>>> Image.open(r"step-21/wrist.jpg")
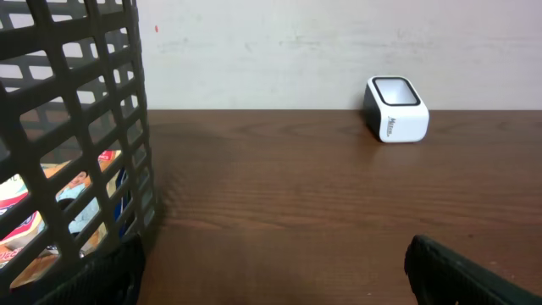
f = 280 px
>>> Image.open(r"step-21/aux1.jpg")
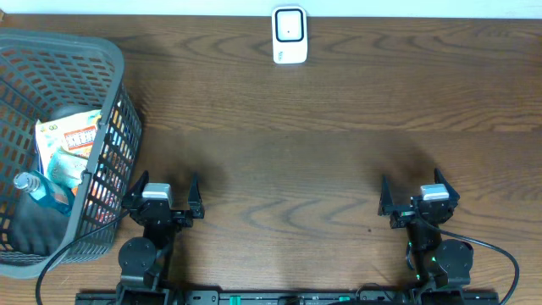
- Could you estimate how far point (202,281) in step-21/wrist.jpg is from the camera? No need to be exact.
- 10 inches.
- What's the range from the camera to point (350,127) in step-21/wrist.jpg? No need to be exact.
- 21 inches.
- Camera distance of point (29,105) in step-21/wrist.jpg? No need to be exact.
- 5 inches.
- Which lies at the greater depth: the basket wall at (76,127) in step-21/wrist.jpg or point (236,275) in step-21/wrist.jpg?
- Point (236,275) in step-21/wrist.jpg.
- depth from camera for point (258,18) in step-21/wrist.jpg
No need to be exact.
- 21 inches.
